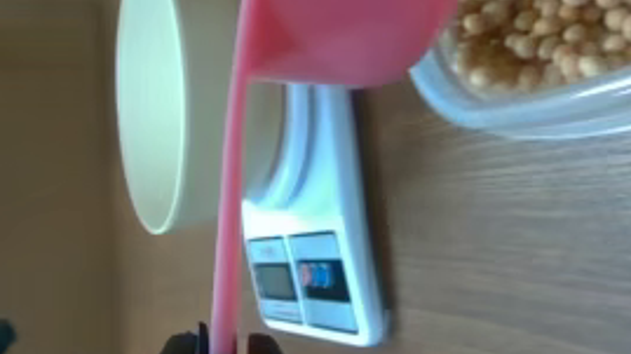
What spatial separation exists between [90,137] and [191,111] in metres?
0.87

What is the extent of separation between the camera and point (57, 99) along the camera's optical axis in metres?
1.17

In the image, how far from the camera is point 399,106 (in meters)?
0.39

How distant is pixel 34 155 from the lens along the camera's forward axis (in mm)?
1151

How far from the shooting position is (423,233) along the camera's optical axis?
374 mm

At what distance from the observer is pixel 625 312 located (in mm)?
269

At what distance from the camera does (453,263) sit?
35.5 centimetres

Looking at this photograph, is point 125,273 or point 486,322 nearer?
point 486,322

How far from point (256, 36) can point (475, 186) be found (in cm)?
24.1

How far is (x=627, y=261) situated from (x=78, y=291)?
1032 mm

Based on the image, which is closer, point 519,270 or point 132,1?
point 519,270

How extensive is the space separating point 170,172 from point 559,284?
0.28 meters

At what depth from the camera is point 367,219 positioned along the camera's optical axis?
422mm

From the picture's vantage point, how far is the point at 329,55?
112 millimetres

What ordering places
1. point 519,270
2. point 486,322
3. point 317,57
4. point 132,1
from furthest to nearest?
point 132,1 > point 486,322 > point 519,270 > point 317,57

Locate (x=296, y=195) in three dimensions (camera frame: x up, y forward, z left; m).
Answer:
(-0.010, 0.448, 0.012)

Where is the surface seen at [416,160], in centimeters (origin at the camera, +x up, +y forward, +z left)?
(0.9, 37.5, -4.7)

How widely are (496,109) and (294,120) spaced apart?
0.22 metres

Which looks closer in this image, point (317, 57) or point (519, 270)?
point (317, 57)

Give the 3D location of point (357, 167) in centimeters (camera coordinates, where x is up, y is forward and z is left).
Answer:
(0.6, 41.3, -2.1)

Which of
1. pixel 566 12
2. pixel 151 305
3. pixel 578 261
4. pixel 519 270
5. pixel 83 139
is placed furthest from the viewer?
pixel 83 139

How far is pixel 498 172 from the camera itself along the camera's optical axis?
32.2 cm

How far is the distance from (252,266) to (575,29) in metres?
0.36
